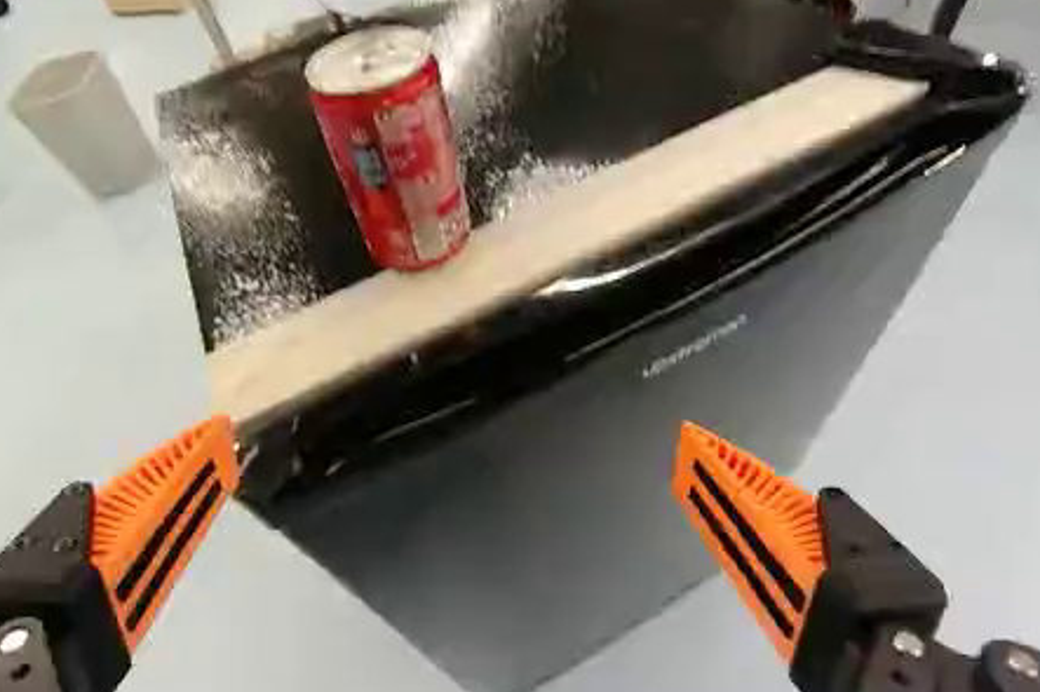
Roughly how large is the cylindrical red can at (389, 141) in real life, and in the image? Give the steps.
Physical size ≈ 11.5 cm
Opposite edges: (361, 30), (421, 269)
Size in pixels = √((421 - 361)² + (269 - 30)²) = 246 px
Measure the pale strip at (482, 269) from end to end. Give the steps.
Physical size ≈ 42.5 cm
Opposite edges: (214, 398), (885, 77)
Size in pixels = √((885 - 214)² + (398 - 77)²) = 744 px
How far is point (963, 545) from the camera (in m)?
0.851
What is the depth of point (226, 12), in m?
2.953
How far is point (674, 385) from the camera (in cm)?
34.4
